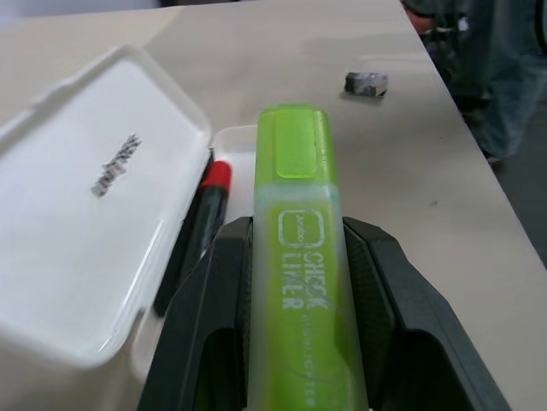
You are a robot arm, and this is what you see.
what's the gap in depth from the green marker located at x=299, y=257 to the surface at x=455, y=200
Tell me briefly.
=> 133 mm.
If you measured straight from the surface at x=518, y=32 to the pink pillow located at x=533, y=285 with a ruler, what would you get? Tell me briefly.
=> There isn't a pink pillow in this view.
